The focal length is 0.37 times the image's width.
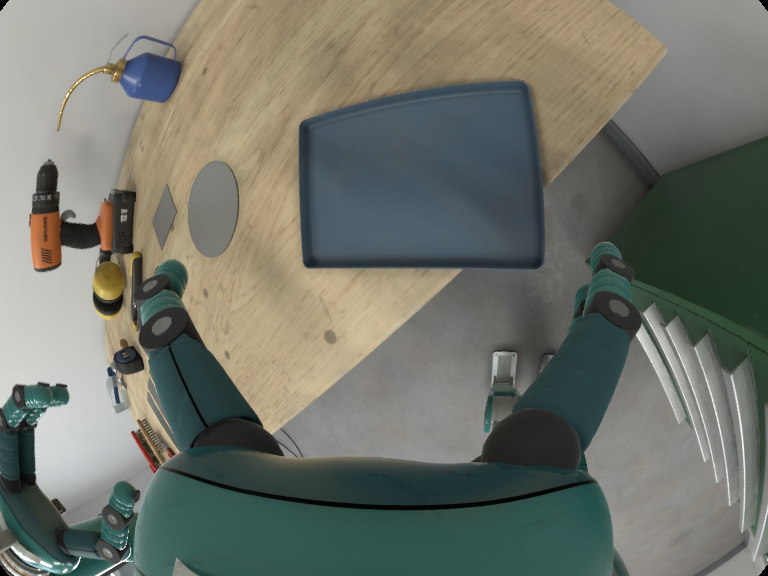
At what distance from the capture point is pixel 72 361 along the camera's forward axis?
57.8 cm

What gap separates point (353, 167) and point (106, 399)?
1713mm

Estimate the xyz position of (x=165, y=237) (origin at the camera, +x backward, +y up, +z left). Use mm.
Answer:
(-324, 73, 316)

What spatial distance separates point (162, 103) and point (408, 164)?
1.540ft

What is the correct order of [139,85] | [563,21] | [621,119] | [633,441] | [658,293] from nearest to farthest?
[563,21] → [139,85] → [658,293] → [621,119] → [633,441]

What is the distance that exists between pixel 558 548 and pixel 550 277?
1.086 metres

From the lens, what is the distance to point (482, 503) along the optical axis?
0.027m

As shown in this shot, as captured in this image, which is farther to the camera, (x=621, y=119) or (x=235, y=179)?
(x=621, y=119)

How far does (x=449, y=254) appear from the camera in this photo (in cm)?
18.0

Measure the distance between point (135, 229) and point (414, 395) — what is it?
1204 millimetres

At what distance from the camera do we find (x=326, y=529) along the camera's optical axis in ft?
0.074

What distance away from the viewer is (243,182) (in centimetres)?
24.3

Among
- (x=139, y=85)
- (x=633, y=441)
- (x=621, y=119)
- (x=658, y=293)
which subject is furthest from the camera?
(x=633, y=441)

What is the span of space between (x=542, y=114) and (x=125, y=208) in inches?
24.37

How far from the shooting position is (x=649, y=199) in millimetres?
576

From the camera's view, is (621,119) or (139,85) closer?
(139,85)

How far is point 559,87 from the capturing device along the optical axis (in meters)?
0.129

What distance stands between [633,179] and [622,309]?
3.808ft

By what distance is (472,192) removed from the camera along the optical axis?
167 mm

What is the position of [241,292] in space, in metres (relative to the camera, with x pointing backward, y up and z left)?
(-0.267, -0.005, 0.146)

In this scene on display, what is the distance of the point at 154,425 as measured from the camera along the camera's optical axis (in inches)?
22.30

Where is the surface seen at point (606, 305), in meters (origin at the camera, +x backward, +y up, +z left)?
(-0.063, -0.005, -0.062)

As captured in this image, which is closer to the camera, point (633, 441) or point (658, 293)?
point (658, 293)
